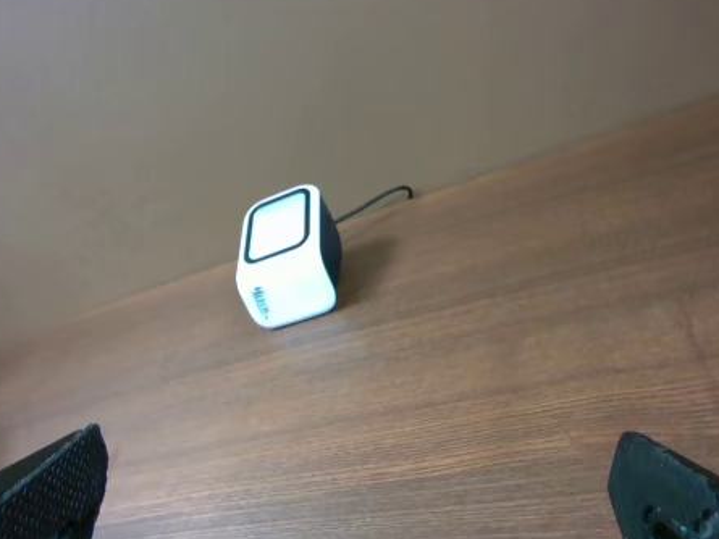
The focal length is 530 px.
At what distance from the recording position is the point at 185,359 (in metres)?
0.534

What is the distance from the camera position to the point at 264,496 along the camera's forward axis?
0.335m

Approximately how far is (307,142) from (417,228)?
0.558 ft

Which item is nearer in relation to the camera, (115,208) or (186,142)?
(186,142)

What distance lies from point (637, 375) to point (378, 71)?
0.401 metres

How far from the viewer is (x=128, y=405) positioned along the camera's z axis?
1.661 ft

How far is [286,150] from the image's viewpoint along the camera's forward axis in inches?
24.38

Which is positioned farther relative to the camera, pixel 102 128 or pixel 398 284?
pixel 102 128

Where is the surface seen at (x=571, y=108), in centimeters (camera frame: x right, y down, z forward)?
(22.3, -17.0, 54.9)

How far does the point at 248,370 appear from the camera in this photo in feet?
1.528

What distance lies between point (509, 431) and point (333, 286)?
0.224 metres

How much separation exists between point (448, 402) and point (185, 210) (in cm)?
47.8

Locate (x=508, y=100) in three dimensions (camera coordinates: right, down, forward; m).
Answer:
(0.158, -0.179, 0.554)

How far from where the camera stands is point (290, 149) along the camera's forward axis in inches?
24.30

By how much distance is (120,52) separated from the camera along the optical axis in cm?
58.0

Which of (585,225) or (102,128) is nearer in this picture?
(585,225)

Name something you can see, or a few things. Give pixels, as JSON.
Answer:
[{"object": "thin cable", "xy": [372, 202]}]

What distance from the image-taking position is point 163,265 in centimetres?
73.7
